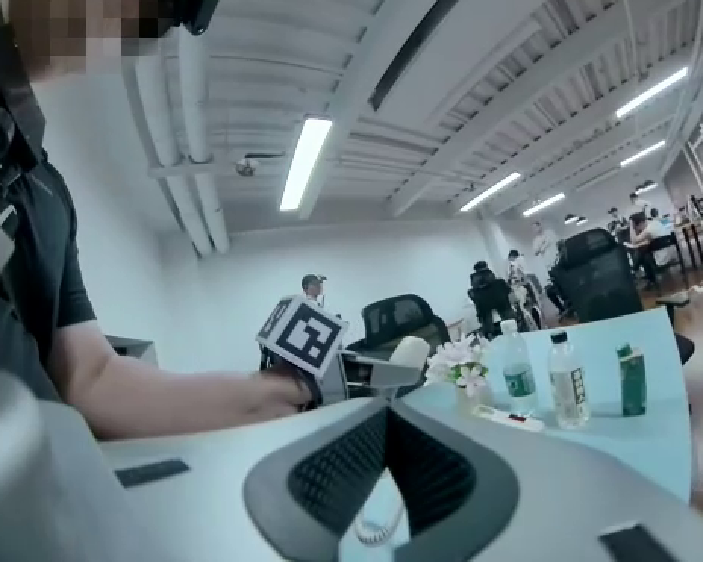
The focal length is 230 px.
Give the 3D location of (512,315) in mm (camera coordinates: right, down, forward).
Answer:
(1972, 439, 2375)

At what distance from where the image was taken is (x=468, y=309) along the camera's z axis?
3825 millimetres

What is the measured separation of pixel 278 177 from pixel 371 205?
1636 millimetres

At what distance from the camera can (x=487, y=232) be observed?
14.601 ft

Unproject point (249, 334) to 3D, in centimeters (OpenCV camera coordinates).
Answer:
(-126.0, 63.8, 273.1)

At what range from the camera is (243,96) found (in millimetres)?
1548

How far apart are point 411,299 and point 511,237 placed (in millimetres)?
5004

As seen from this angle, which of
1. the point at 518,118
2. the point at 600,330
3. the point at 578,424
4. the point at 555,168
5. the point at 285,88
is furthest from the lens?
the point at 555,168

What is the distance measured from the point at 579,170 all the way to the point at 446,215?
338.9 cm

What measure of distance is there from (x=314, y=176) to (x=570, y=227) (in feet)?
17.876

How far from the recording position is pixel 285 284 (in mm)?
3022

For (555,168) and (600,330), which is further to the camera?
(555,168)

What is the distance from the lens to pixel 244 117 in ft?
5.771

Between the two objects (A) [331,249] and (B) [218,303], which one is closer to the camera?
(B) [218,303]

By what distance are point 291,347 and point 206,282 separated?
3054mm

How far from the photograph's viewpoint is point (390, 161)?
2906 mm

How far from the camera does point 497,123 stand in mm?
2031

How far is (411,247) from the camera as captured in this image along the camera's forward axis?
3.785 m

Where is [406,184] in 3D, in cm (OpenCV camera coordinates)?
(85.0, -156.3, 342.8)

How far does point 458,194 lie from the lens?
4267 millimetres

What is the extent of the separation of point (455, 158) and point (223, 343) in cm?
375.9

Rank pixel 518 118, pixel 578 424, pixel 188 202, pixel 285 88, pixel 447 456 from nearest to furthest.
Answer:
pixel 447 456
pixel 578 424
pixel 285 88
pixel 188 202
pixel 518 118
